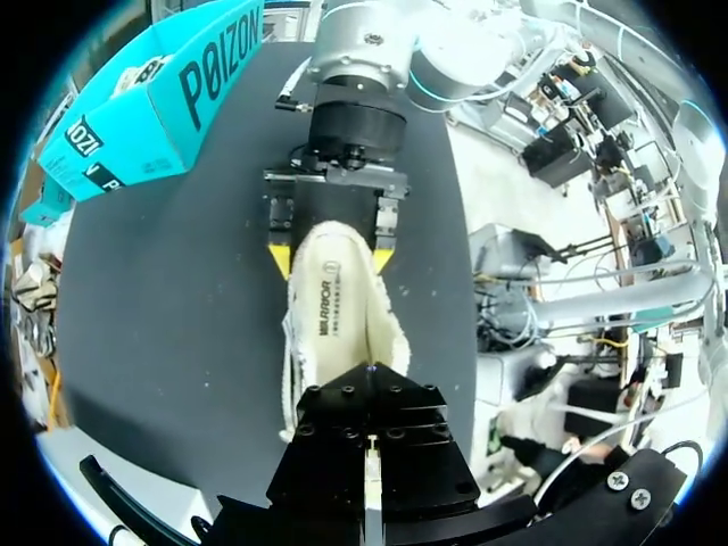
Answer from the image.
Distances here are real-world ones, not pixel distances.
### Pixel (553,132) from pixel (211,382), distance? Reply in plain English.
Straight line: 232.3 cm.

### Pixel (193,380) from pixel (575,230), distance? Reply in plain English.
Straight line: 315.9 cm.

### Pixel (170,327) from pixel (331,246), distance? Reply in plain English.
Straight line: 20.0 cm.

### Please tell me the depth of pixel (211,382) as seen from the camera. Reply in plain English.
Depth: 19.3 cm.

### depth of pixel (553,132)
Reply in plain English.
About 123.1 cm.

